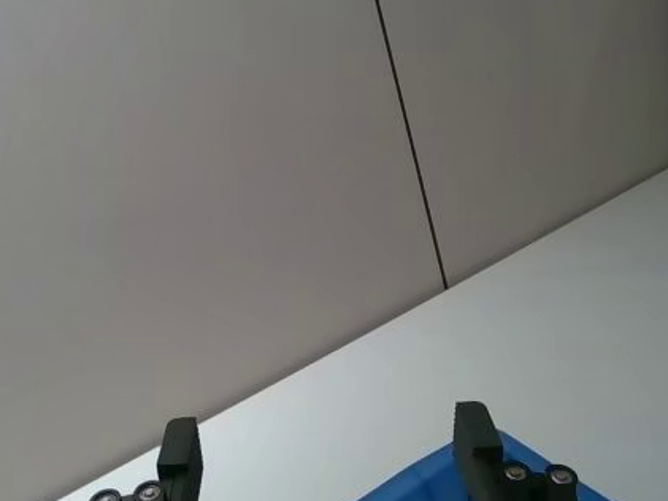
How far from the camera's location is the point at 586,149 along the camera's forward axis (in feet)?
2.419

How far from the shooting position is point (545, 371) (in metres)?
0.509

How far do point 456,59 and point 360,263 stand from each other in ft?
0.737

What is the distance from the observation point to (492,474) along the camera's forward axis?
0.158m

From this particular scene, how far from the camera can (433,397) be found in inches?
20.09

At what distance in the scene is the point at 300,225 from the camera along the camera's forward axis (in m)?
0.565

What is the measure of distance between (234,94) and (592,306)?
1.209 ft

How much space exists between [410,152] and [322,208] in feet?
0.360

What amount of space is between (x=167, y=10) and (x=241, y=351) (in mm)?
293

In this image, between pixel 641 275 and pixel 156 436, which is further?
pixel 641 275

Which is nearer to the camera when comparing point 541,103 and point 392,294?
point 392,294

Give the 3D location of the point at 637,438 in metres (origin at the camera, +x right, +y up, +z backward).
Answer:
(0.195, -0.121, -0.420)

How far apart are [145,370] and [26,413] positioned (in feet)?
0.309

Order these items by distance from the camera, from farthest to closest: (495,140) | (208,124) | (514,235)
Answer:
1. (514,235)
2. (495,140)
3. (208,124)

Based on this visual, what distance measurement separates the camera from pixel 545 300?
608 millimetres

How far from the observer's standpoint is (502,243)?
0.704 meters

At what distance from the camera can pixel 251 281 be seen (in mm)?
549

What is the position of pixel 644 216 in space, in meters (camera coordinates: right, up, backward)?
(0.346, 0.039, -0.716)

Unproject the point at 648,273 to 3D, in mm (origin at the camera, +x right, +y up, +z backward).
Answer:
(295, -21, -607)

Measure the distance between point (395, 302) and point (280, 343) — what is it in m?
0.132

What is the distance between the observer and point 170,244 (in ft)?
1.650

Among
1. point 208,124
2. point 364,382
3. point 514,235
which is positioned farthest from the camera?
point 514,235

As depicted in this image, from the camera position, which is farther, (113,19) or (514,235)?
(514,235)
